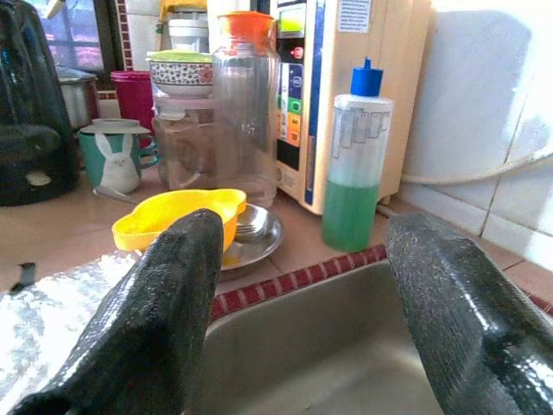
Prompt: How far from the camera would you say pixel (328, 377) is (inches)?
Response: ~16.4 in

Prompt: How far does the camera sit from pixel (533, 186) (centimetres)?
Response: ~38.4 cm

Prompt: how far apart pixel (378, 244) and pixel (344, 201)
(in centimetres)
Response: ~8.4 cm

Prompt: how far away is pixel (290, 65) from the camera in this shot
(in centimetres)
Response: ~43.3 cm

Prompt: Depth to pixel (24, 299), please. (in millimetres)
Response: ~291 mm

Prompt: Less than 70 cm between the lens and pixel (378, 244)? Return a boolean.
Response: true

